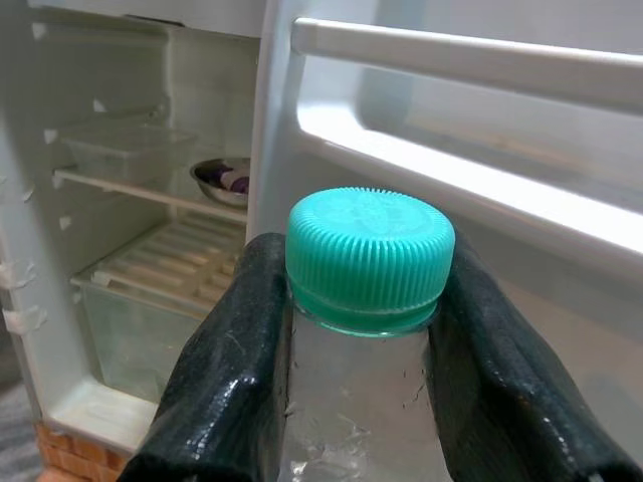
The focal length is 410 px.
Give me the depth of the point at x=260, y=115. Roughly 204 millimetres.
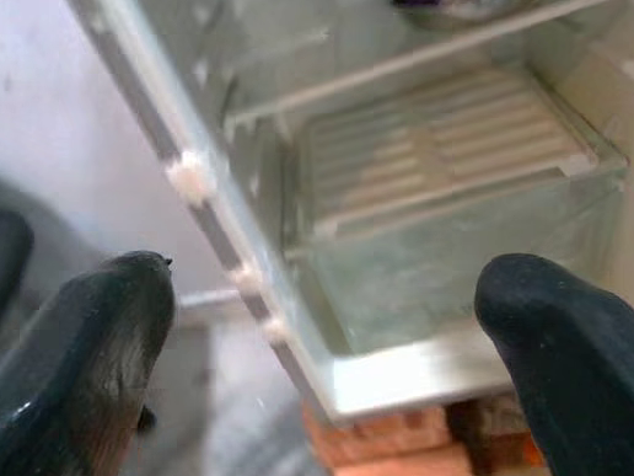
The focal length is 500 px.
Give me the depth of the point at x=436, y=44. Roughly 455 millimetres.
